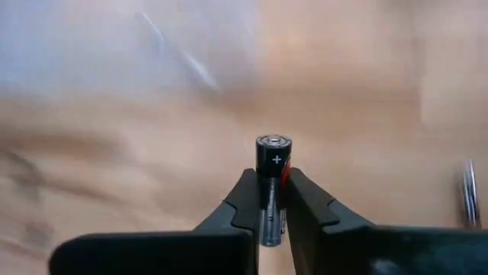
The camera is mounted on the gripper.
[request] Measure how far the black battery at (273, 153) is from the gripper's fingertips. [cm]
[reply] 2.4 centimeters
